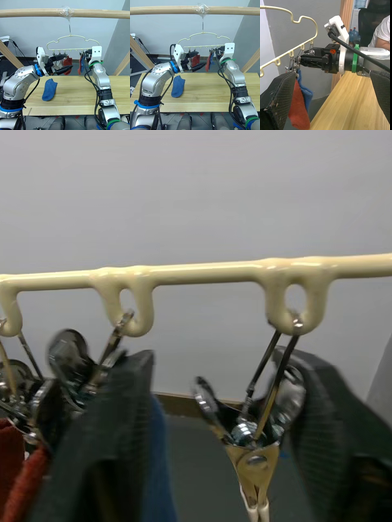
Measured in 3D, the distance from the spot at x=127, y=401 to the metal clip located at x=251, y=444 is 4cm.
From the lens, the spot at x=258, y=484 is about 9cm away.
The metal clip located at x=251, y=444 lies at roughly 9cm from the camera.
Seen from the camera, the spot at x=148, y=370 lies at a depth of 9cm.
In camera coordinates, the spot at x=127, y=401 has a depth of 7cm.
The depth of the spot at x=141, y=323 is 10cm.
